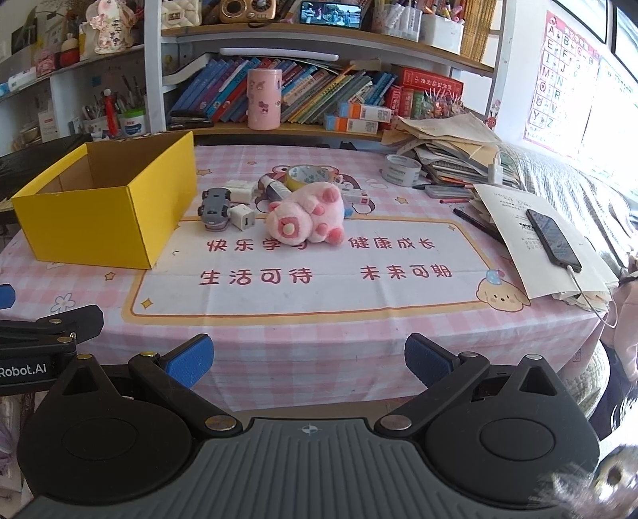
Is the open yellow cardboard box at (96, 224) at a shallower depth than the pink canister at (264, 100)? Format: JSON
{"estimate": true}
Is point (62, 178) at a shallower depth than point (465, 338)? Format: JSON
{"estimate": false}
Is the grey tape roll at (403, 170) at a shallower depth than the white charger plug at (243, 216)? Format: JSON
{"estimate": false}
Is the pink plush pig at (307, 218) at a shallower depth than the dark tube at (275, 192)? Format: JSON
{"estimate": true}
Is the grey toy car at (215, 208) at a shallower depth than the pink checked cloth at (319, 319)? Format: JSON
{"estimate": false}
Is point (63, 175) at a shallower depth than point (477, 182)? Format: JSON
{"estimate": true}
Find the depth of the phone at (552, 240). In centimeters, please. Format: JSON
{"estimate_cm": 39}
From the grey tape roll at (403, 170), how far is the phone at (552, 240)? In centimeters, please. Format: JSON
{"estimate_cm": 33}
